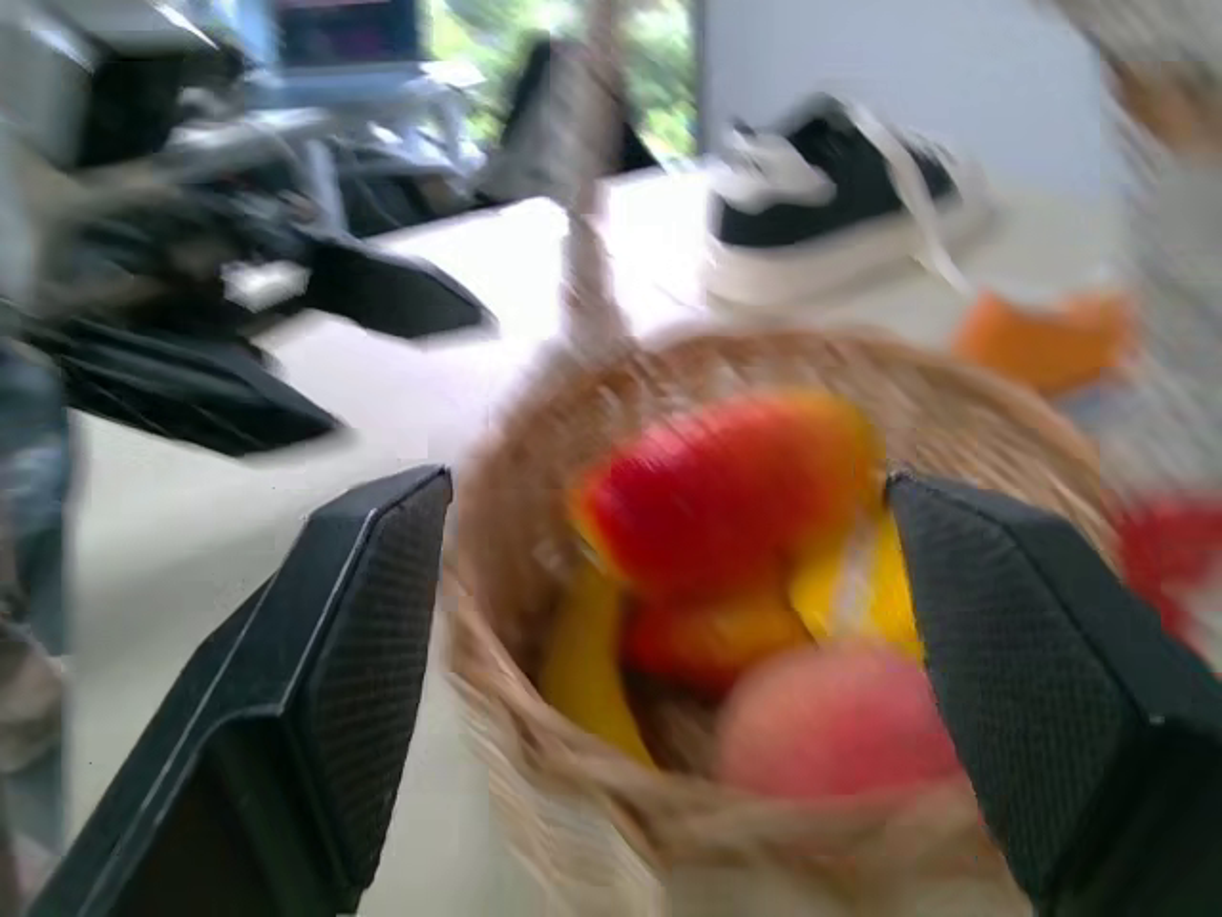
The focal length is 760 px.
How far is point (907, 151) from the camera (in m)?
0.539
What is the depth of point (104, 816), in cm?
5.3
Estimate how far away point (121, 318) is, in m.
0.206
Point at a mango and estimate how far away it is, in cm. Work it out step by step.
Position in the image: (690, 511)
Edges: (692, 412), (769, 564)
Size in the image = √((769 − 692)² + (564 − 412)²) = 170 px
Physical size ≈ 5.3 cm
Depth = focal length × physical size ÷ size in the image = 760 × 5.3 ÷ 170 = 23.7 cm
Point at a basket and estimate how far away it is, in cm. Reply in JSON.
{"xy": [812, 858], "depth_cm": 12.7}
